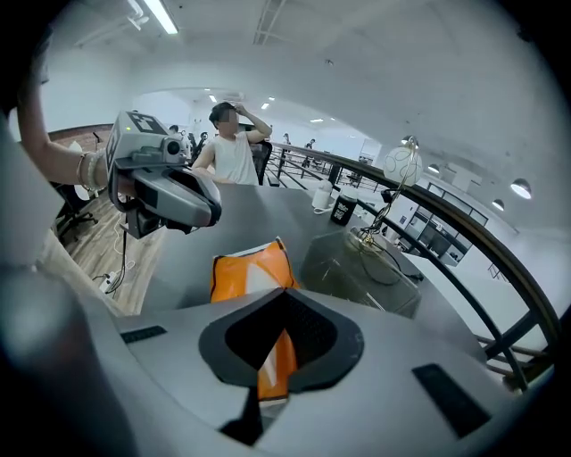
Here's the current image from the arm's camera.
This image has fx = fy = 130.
What depth would a depth sensor at the camera report for the holder near (x=358, y=263) (millimeters)?
Answer: 359 mm
What's the range from the camera to pixel (x=231, y=176) (millimeters)?
Answer: 962 mm
From the camera, how far is pixel (x=348, y=268) (millimeters)?
Answer: 339 mm
What's the distance to pixel (x=305, y=273) from the camera position (millimeters)?
Answer: 300 mm
Pixel (x=229, y=226) vs pixel (x=226, y=171), which is nearer the lens?
Answer: Pixel (x=229, y=226)
From the camera, how far is pixel (x=404, y=271) (millimeters)?
Answer: 353 mm
What's the distance to pixel (x=382, y=192) from the camera position (millimeters)?
Answer: 329 mm
